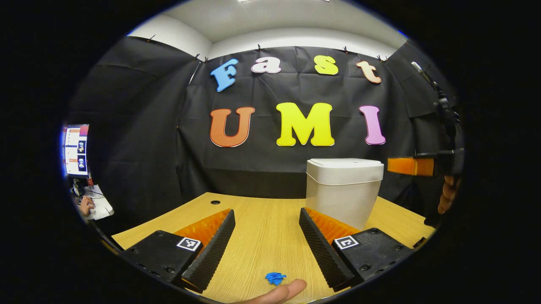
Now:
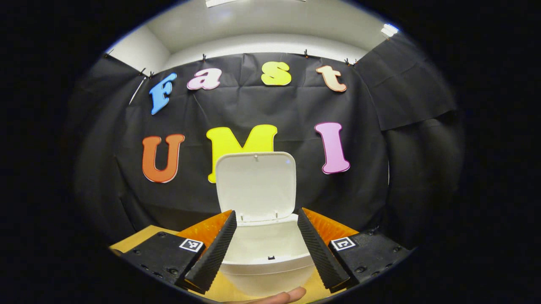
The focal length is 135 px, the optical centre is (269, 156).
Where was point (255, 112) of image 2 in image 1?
[314, 93]
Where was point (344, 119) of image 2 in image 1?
[380, 104]
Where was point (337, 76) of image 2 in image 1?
[373, 70]
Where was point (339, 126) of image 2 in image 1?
[377, 109]
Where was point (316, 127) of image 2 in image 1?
[360, 108]
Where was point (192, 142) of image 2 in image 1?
[261, 113]
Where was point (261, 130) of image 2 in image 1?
[320, 106]
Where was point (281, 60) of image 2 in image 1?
[327, 54]
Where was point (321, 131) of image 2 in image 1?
[364, 112]
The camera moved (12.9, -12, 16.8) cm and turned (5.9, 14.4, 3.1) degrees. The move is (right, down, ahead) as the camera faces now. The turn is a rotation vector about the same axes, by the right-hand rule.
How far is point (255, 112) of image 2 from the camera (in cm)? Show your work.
Match in image 1: (314, 93)
Lens distortion: too large to triangulate
Depth ≈ 63.6 cm
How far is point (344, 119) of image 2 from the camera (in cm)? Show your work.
Match in image 1: (380, 104)
Lens distortion: too large to triangulate
Depth ≈ 61.2 cm
